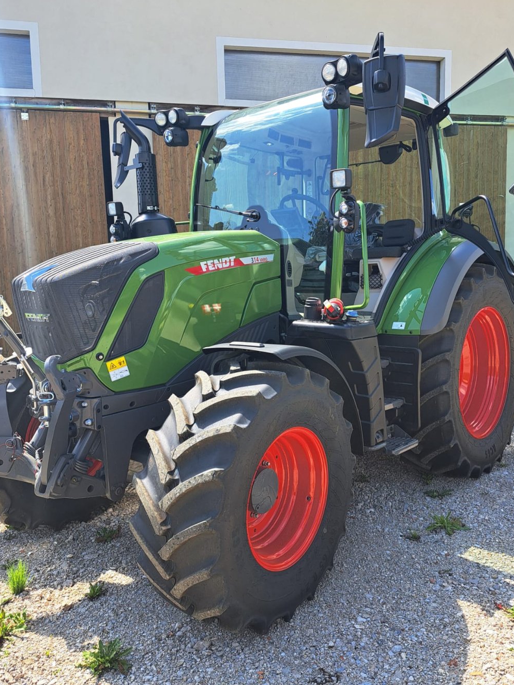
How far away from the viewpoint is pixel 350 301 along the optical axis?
345 centimetres

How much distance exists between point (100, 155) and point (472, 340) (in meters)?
5.27

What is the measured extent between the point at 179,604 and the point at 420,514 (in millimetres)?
1749

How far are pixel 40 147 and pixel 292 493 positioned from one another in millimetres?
6129

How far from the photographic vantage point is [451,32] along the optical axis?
7.93 m

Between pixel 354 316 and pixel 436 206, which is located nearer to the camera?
pixel 354 316

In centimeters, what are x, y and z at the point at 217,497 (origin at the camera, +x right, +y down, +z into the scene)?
(-13, 53, 212)

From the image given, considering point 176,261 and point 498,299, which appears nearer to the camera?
point 176,261

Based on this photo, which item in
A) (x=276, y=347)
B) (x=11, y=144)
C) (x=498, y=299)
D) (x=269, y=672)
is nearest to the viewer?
(x=269, y=672)

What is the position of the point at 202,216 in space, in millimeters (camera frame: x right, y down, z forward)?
(-324, -760, 3689)

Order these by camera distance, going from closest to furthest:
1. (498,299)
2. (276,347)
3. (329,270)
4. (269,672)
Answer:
(269,672), (276,347), (329,270), (498,299)

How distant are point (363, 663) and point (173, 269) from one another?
1.73 meters

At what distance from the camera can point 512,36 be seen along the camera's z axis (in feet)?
26.6

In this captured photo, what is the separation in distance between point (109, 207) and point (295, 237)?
1360 mm

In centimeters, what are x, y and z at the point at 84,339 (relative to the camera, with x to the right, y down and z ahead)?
(-72, -1, 257)

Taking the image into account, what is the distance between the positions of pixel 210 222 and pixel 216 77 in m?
4.62

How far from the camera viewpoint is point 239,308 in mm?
2962

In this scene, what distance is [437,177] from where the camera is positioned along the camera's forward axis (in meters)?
3.92

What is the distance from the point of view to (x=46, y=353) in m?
2.70

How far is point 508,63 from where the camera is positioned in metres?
3.55

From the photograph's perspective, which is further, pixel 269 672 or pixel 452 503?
pixel 452 503

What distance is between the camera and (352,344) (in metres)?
2.93

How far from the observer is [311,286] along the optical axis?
127 inches
